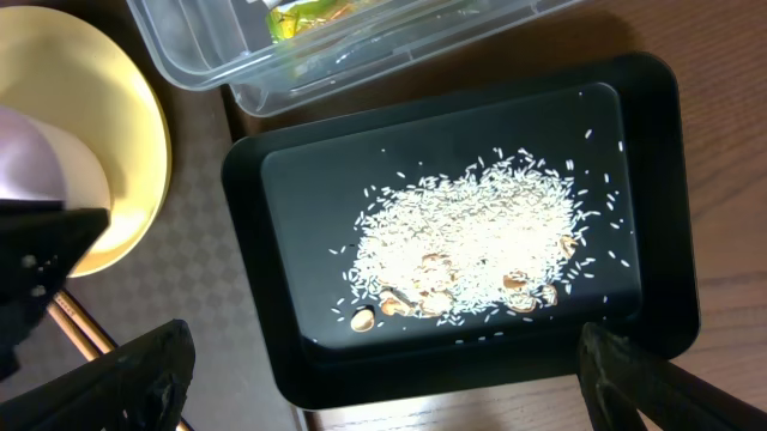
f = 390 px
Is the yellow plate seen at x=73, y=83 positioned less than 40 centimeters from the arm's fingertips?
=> yes
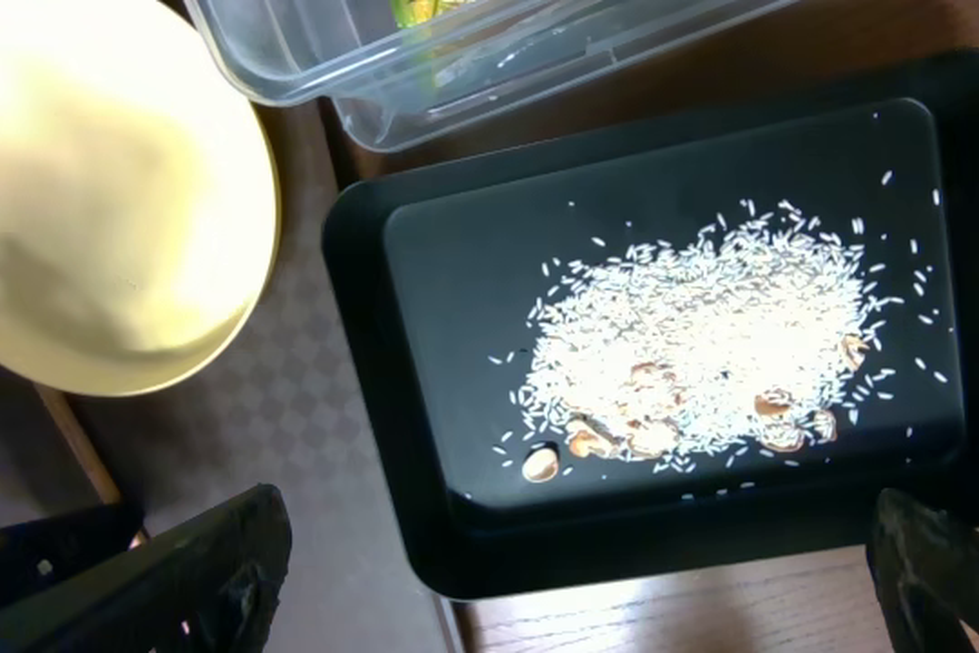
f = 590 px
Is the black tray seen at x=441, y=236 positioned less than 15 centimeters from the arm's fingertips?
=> no
